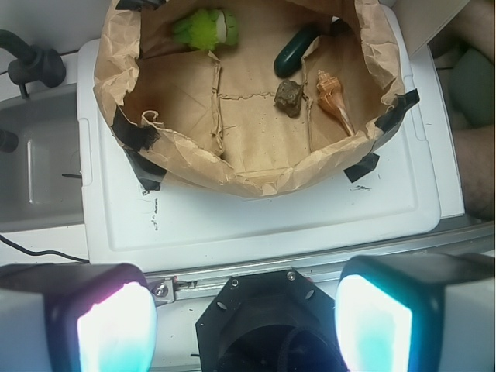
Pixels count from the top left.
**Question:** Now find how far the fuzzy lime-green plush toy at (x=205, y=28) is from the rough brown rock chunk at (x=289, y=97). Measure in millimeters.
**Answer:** roughly 117mm

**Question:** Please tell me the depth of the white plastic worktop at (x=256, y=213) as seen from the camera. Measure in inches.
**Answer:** It's 11.4in away.

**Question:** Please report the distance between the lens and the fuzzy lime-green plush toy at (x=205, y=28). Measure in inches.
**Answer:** I'd estimate 10.5in.

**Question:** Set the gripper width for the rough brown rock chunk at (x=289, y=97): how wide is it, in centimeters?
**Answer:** Probably around 2.8cm.

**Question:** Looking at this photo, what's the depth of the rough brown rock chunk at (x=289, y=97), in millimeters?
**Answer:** 273mm from the camera.

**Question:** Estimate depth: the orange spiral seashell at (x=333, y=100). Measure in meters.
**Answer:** About 0.278m.

